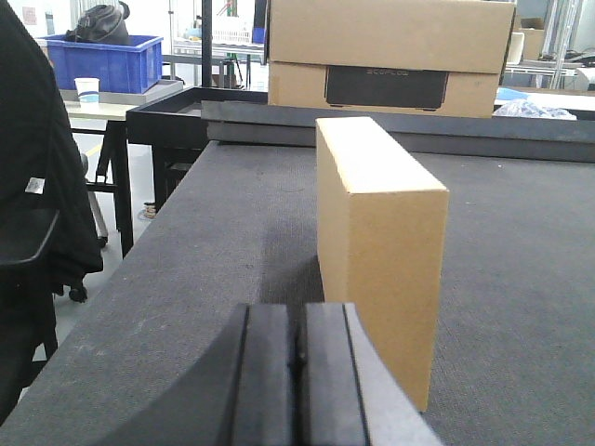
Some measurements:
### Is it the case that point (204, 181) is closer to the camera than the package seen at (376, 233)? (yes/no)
no

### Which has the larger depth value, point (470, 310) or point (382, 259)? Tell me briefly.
Point (470, 310), it's more distant.

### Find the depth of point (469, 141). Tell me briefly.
94.1 cm from the camera.

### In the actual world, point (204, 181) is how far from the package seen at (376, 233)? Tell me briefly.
Approximately 51.9 cm.

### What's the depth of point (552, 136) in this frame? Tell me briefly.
93.2 cm from the camera.

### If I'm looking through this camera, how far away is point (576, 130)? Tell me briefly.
The depth is 92.8 cm.

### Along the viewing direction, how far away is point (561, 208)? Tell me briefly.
Maybe 68.6 cm.

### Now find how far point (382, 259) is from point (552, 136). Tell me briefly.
~86.0 cm

